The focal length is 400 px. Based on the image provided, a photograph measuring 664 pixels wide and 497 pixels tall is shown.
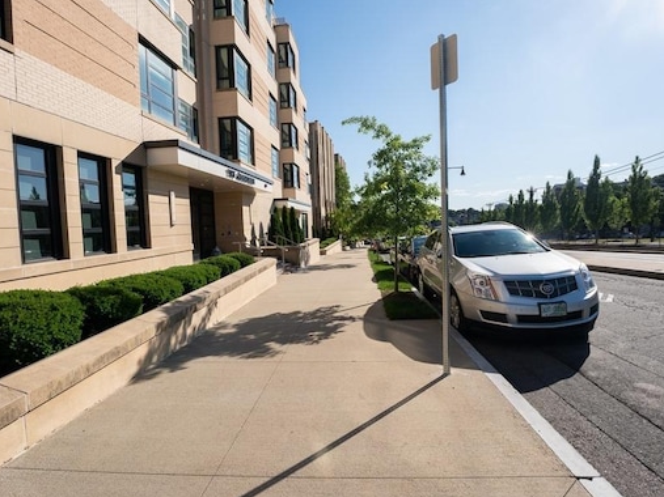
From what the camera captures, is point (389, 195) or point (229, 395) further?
point (389, 195)

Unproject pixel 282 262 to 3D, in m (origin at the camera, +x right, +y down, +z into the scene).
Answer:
(-2.18, 0.59, 17.66)

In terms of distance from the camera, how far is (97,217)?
8.00m

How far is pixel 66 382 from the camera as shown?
11.5 ft

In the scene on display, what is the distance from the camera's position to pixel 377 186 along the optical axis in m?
9.49

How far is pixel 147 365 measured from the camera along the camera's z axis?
4.91 m

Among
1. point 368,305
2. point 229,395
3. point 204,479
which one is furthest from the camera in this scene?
point 368,305

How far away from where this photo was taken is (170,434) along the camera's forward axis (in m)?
3.32

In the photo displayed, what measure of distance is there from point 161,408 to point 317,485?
1.91 meters

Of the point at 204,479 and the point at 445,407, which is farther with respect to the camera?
the point at 445,407

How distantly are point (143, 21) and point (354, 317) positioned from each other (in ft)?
27.6

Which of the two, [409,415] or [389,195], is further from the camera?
[389,195]

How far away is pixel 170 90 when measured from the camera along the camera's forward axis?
11127 mm

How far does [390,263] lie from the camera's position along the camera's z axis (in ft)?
60.1

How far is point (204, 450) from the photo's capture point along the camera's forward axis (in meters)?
3.08

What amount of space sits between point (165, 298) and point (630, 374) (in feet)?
20.6

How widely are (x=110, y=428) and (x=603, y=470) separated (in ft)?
12.4

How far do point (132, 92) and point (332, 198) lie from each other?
45.1m

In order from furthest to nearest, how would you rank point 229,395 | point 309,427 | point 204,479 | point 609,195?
point 609,195 → point 229,395 → point 309,427 → point 204,479

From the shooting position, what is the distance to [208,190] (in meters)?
16.0

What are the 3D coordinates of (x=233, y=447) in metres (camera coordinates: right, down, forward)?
(-0.74, 1.51, 3.10)

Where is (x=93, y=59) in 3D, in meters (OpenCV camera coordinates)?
(-4.61, -3.66, 7.72)

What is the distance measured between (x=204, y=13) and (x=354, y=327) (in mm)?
14376
